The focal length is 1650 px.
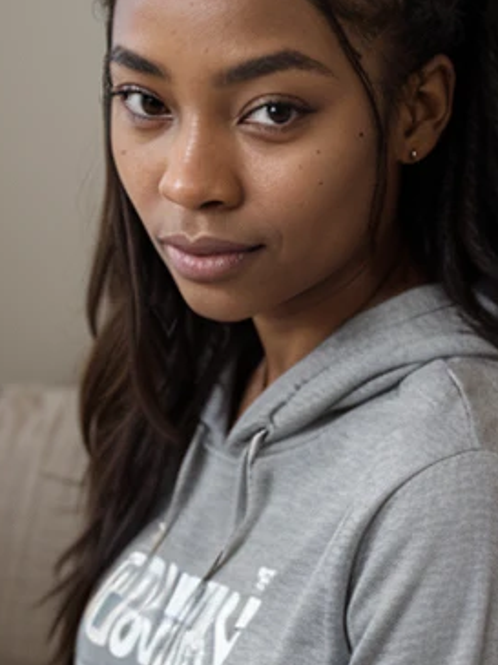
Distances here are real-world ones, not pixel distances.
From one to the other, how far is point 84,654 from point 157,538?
0.10m

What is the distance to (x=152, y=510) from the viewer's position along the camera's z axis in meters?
1.24

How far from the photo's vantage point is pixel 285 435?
1057 millimetres

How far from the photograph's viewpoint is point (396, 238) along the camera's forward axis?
1.06 meters

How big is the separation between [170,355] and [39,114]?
1.29 metres

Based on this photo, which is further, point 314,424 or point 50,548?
point 50,548

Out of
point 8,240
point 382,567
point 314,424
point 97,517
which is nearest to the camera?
point 382,567

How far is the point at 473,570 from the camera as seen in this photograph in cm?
84

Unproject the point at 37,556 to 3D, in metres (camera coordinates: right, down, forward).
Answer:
(-0.24, 0.26, 1.89)

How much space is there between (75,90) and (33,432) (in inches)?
26.6

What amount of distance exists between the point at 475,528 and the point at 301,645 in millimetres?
144

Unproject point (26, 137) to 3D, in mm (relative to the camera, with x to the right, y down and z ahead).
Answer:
(-333, -290, 2470)

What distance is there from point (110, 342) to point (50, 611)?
67 centimetres

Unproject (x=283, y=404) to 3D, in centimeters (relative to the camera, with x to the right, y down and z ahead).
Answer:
(2, 5, 106)

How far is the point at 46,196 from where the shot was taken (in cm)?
248

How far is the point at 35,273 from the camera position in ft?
8.26

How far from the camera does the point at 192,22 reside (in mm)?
934

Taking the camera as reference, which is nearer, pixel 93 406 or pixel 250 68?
pixel 250 68

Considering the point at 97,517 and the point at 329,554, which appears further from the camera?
the point at 97,517

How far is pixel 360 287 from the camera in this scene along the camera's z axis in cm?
106

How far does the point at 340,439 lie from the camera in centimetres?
101

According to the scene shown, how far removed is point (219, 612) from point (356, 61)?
34cm

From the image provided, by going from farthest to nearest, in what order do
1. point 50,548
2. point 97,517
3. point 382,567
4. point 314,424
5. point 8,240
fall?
1. point 8,240
2. point 50,548
3. point 97,517
4. point 314,424
5. point 382,567
